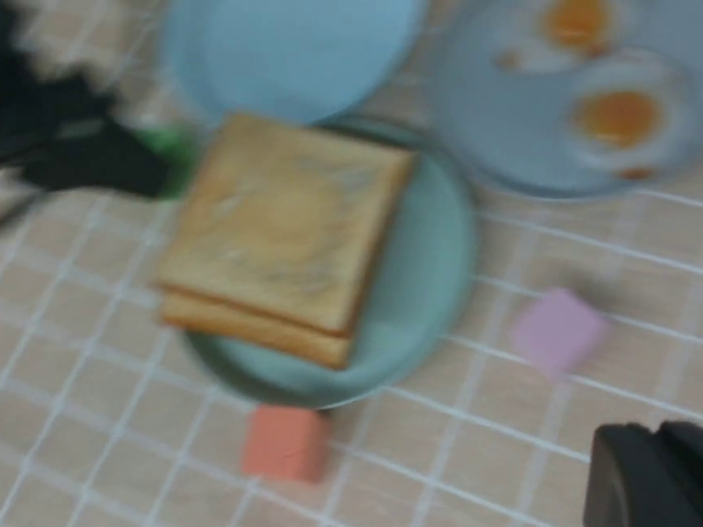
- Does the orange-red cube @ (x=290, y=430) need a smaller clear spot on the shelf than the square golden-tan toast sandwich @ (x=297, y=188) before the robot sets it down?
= yes
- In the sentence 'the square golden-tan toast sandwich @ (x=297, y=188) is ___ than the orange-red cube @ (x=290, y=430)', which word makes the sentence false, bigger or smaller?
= smaller
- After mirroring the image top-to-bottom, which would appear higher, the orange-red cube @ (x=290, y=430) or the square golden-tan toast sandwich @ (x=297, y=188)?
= the orange-red cube
